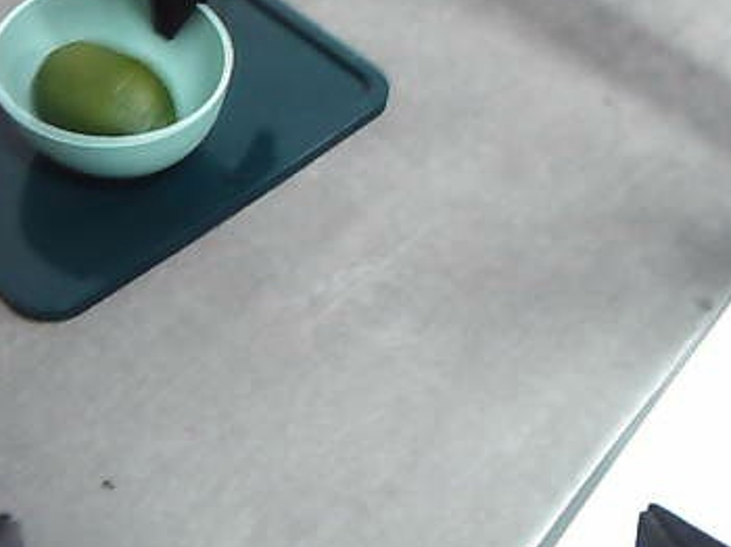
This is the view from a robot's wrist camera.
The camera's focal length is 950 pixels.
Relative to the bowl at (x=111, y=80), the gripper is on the right.
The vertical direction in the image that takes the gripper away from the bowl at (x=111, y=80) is down.
